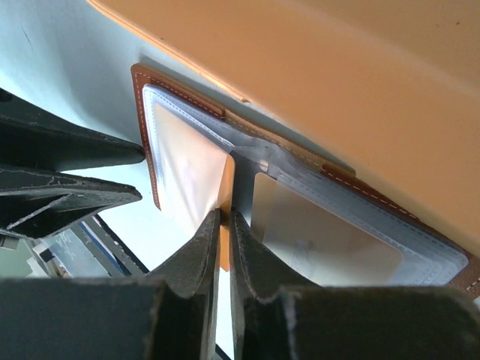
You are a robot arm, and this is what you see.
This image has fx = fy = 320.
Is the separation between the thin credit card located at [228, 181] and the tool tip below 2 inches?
yes
